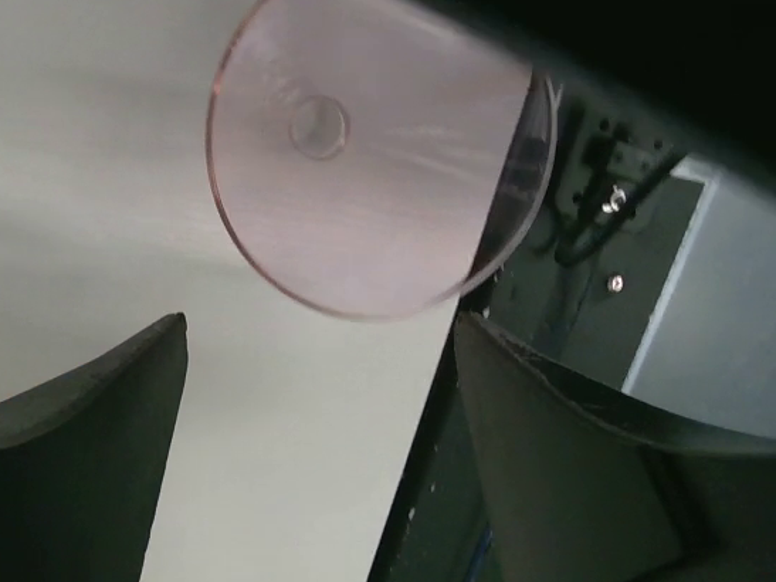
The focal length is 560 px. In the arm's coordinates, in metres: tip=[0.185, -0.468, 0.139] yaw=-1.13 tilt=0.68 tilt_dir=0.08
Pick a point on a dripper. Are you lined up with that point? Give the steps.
Dripper: at (379, 155)
Going straight down, the gripper lands at: (253, 234)
Gap right in the image ~ 0.064 m
Gap up in the image ~ 0.035 m
Image right, in the arm's axes = (cos(yaw), sin(yaw)) = (cos(-1.13), sin(-1.13)) = (0.427, -0.904)
Image up, in the arm's axes = (-sin(yaw), cos(yaw)) = (0.904, 0.427)
Move = gap right * image right + gap up * image up = 0.064 * (0.427, -0.904) + 0.035 * (0.904, 0.427) = (0.059, -0.043) m
Goal = tip + move = (0.185, -0.468) + (0.059, -0.043) = (0.244, -0.511) m
Length of the move = sqrt(0.059**2 + (-0.043)**2) = 0.073 m
Lined up (within 0.02 m)? 0.073 >= 0.02, so no
